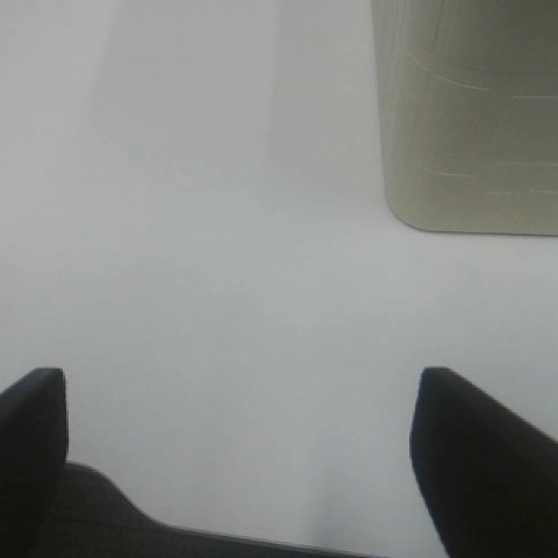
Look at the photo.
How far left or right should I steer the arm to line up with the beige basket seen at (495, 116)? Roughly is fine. Right 0.13 metres.
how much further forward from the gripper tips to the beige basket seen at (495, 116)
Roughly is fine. 0.20 metres.
